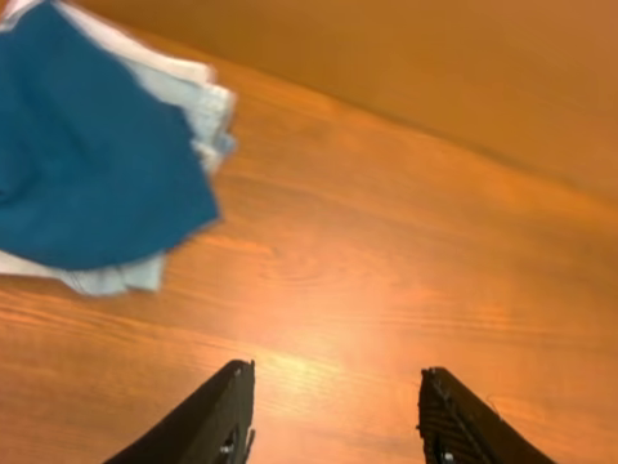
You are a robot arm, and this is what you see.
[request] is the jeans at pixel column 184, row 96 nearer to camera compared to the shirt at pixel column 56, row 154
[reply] no
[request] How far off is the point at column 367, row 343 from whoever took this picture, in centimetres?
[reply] 52.5 cm
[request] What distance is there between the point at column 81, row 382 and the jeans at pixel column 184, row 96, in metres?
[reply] 0.316 m
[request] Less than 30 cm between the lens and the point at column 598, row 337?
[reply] no
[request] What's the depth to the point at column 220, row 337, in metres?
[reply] 0.490 m
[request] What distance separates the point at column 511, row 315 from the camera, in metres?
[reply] 0.584 m
